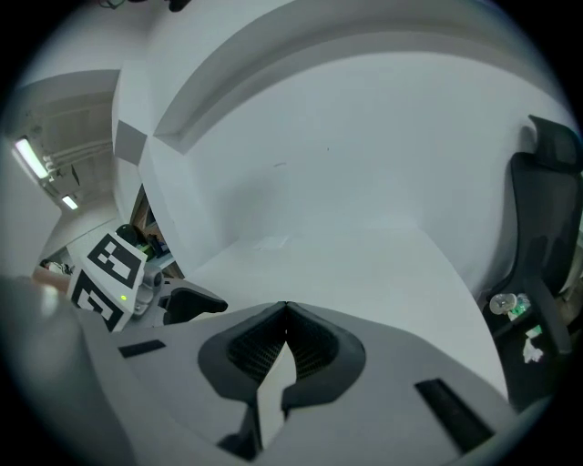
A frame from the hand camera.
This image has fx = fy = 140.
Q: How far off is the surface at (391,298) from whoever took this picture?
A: ~196 mm.
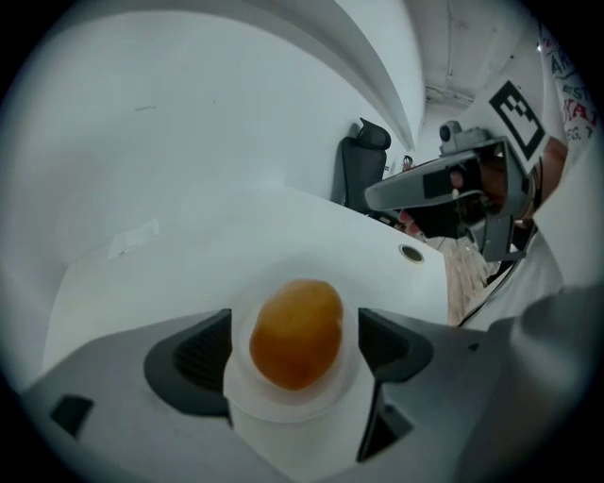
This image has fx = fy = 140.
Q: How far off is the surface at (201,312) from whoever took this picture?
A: ~140 mm.
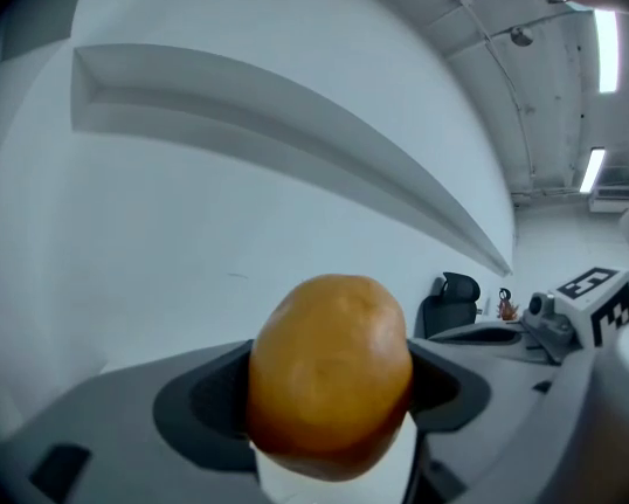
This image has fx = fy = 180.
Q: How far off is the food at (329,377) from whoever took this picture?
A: ~61 mm.
